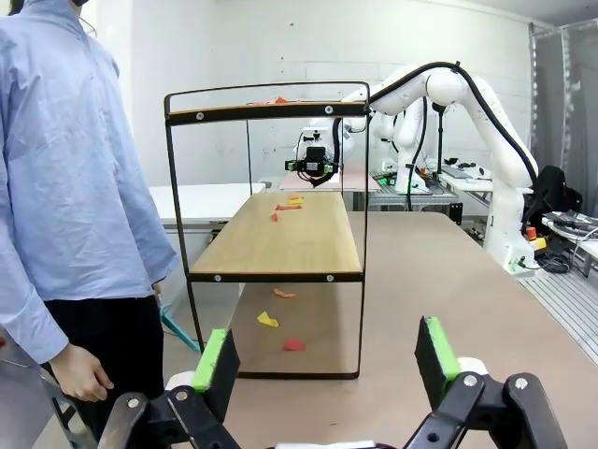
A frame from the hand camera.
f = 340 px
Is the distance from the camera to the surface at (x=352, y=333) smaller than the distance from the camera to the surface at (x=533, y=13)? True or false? True
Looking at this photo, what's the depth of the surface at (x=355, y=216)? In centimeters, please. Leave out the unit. 112.2
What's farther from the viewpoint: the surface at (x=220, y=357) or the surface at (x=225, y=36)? surface at (x=225, y=36)
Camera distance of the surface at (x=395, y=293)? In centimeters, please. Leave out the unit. 63.7
